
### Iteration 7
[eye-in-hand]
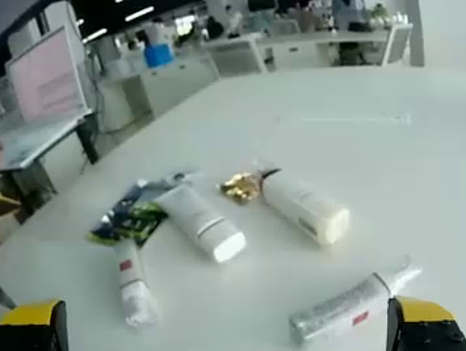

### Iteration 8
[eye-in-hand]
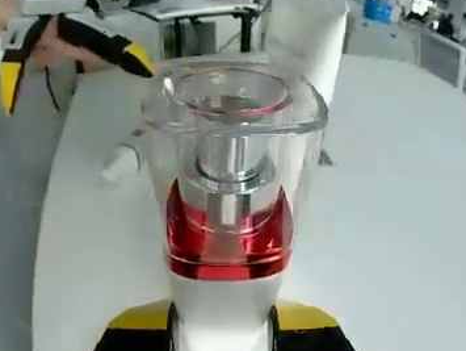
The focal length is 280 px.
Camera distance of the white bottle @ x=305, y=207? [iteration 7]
about 29.0 centimeters
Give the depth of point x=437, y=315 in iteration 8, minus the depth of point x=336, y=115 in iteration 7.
-42.0 centimeters
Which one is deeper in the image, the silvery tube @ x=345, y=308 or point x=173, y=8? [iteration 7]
point x=173, y=8
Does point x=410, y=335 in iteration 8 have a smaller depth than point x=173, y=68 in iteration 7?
yes
